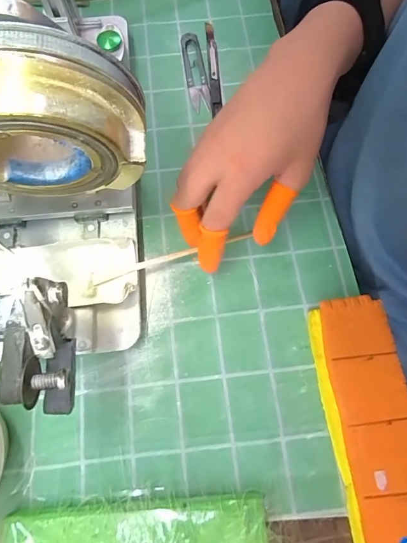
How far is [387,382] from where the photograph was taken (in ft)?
0.992

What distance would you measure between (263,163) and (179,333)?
0.520 ft

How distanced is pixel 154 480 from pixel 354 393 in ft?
0.526

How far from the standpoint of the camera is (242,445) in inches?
12.27

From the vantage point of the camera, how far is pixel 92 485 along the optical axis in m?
0.305

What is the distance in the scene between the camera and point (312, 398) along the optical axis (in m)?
0.321

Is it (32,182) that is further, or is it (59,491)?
(59,491)

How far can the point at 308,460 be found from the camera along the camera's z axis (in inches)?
12.41

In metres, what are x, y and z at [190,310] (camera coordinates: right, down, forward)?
(-0.013, 0.027, 0.330)

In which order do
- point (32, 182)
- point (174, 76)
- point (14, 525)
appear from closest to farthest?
point (32, 182), point (14, 525), point (174, 76)

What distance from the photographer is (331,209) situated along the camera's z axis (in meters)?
0.352

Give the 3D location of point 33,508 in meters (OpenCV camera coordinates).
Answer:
(-0.123, 0.162, 0.298)

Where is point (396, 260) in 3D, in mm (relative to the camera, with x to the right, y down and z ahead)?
(180, -18, 361)

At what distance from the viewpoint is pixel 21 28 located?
145 mm

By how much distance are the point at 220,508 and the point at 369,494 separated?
101 mm

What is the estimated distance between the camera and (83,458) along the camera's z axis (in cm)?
30.8

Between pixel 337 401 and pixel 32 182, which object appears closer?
pixel 32 182

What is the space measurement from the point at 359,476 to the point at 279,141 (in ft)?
0.785

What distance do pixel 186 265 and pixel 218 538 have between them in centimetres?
19.1

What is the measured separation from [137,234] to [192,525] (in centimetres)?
21.0

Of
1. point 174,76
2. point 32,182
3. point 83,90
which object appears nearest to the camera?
point 83,90

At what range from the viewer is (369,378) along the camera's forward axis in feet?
0.990

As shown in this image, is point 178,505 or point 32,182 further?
point 178,505
